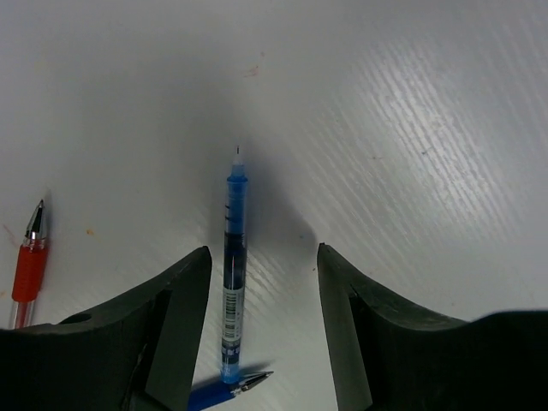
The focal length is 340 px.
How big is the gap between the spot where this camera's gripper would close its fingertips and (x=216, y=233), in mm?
24

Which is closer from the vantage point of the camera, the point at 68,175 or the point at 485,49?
the point at 485,49

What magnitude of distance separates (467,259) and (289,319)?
0.294ft

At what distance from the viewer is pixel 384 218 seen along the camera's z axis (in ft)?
0.496

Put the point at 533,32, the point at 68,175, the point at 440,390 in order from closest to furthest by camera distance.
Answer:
the point at 440,390 < the point at 533,32 < the point at 68,175

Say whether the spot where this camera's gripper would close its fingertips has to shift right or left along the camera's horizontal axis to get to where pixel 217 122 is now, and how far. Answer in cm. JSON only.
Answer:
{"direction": "left", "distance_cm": 1.9}

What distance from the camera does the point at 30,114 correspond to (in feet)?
0.459

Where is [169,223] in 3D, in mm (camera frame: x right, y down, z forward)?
(-48, 7, 154)

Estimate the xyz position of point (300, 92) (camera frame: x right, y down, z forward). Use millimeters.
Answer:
(10, -46, 135)

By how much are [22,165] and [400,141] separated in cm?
16.3

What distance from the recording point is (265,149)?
0.468 feet

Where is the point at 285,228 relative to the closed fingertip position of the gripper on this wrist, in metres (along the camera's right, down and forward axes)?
(0.010, -0.010, 0.005)

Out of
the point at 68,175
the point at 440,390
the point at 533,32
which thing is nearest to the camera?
the point at 440,390

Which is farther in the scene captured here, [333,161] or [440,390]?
[333,161]

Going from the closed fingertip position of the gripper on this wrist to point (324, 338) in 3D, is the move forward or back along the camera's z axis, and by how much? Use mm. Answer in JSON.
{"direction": "forward", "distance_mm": 24}

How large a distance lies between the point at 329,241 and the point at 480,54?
0.096m

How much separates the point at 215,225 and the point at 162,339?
0.076 m

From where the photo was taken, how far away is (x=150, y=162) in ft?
0.476

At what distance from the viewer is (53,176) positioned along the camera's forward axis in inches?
5.85

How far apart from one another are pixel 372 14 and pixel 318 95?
35 mm

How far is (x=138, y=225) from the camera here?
0.155m

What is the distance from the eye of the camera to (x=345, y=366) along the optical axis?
0.086 metres

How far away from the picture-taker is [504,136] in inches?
5.44

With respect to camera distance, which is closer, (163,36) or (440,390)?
(440,390)

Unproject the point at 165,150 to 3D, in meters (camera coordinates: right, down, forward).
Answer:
(-0.047, -0.025, 0.143)

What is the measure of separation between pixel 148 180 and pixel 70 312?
0.086m

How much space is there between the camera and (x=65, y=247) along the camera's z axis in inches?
6.29
